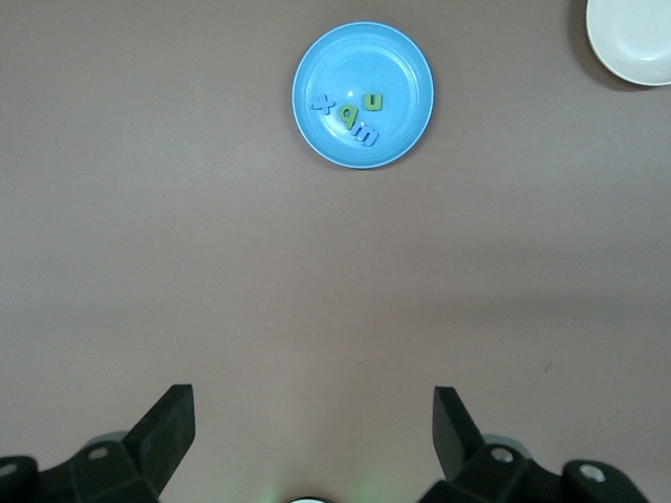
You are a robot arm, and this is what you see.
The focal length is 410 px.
**Give me the depth of the point at (x=6, y=274). [centimetres] No need to be exact.**
67 cm.

**If I'm looking through this camera, how far away is the point at (x=295, y=425) (centimetres)? No need to be exact.**
68 cm.

**how far is it the point at (x=106, y=24) to the point at (x=83, y=373)
[centimetres] No need to be exact.**
56 cm.

**I want the one farther from the camera, the point at (x=83, y=373) or the point at (x=106, y=24).**
The point at (x=83, y=373).

